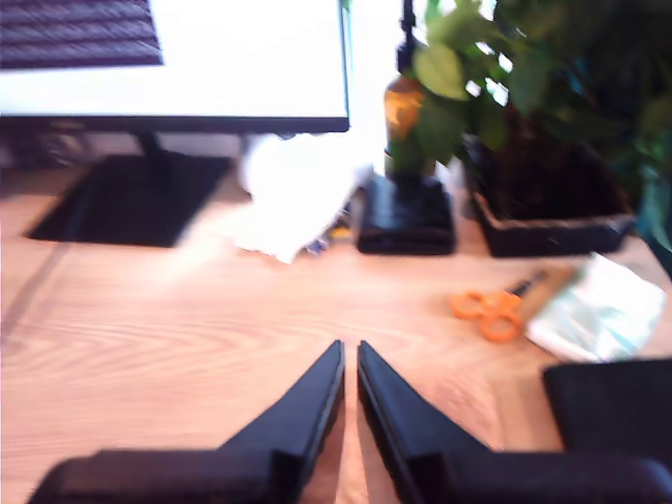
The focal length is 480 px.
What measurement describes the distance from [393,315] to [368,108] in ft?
0.891

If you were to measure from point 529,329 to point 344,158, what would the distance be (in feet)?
0.809

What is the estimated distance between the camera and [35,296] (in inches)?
17.68

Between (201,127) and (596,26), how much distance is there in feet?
1.056

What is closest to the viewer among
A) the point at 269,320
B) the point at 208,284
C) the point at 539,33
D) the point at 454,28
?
the point at 539,33

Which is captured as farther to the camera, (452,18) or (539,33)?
(452,18)

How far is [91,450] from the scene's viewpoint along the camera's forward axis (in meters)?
0.322

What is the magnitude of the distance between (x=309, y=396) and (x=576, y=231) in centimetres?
38.0

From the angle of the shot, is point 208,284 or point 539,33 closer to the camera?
point 539,33

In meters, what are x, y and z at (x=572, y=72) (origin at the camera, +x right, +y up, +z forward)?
(0.174, 0.136, 0.364)

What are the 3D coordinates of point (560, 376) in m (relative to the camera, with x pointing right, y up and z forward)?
(0.140, -0.080, 0.309)

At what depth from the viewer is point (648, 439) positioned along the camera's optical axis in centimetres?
27.0

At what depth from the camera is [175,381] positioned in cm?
36.1

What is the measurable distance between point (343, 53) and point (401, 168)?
163 mm

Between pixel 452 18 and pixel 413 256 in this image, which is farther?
pixel 413 256

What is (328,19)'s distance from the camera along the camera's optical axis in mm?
368

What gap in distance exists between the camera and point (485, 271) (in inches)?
16.94

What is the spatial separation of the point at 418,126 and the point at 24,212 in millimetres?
470

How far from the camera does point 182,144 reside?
0.645 m

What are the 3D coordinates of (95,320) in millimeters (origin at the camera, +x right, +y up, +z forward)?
(-215, -60, 419)

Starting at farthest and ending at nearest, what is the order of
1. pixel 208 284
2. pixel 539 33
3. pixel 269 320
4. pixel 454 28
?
pixel 208 284 → pixel 269 320 → pixel 454 28 → pixel 539 33

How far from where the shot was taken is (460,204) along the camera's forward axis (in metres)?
0.516

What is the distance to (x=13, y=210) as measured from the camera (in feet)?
1.870
